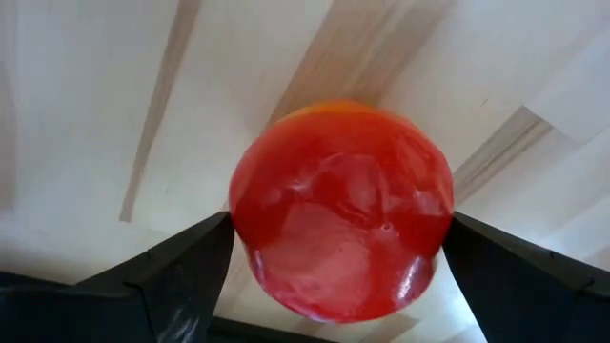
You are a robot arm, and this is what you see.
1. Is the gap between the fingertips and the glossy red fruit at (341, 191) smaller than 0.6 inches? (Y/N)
N.
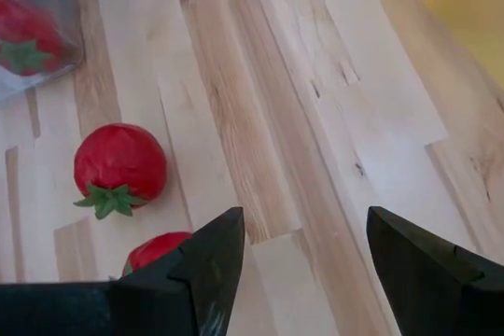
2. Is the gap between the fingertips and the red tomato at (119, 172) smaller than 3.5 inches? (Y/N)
N.
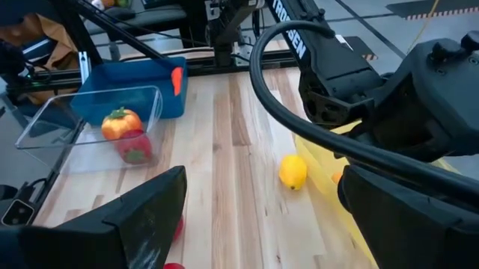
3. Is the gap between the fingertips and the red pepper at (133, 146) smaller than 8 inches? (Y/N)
N.
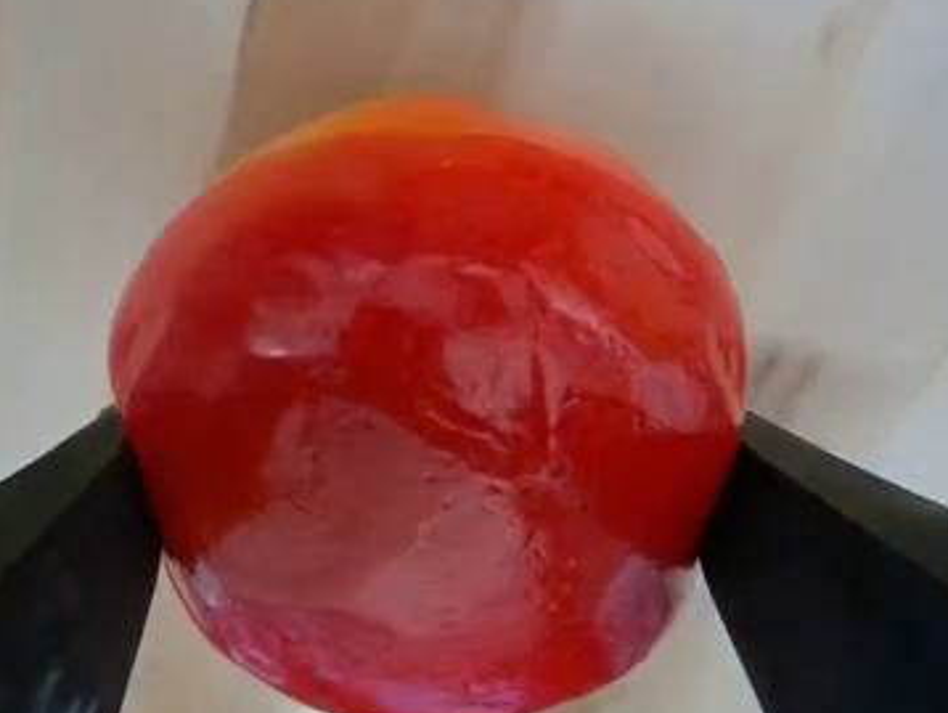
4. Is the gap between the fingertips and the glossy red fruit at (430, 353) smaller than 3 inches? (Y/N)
Y.
